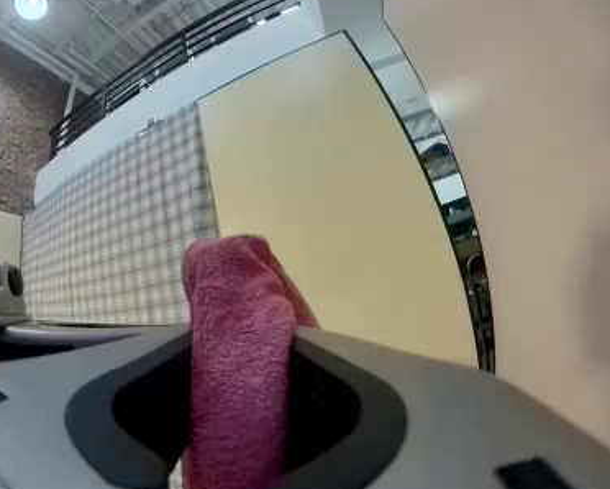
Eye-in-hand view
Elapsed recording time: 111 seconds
**Question:** The cloth @ (x=240, y=337) is how far from the camera?
**Answer:** 9.0cm.

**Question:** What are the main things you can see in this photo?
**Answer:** A pink fuzzy cloth in a gripper, a checked curtain, a pale yellow panel, a black railing and part of a brick wall.

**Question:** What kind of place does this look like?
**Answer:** It looks like an indoor space with a high ceiling, a brick wall and a railed upper level.

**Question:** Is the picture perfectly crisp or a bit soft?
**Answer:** A bit soft

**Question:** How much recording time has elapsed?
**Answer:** 111 seconds

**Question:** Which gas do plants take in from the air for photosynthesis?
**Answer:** Carbon dioxide

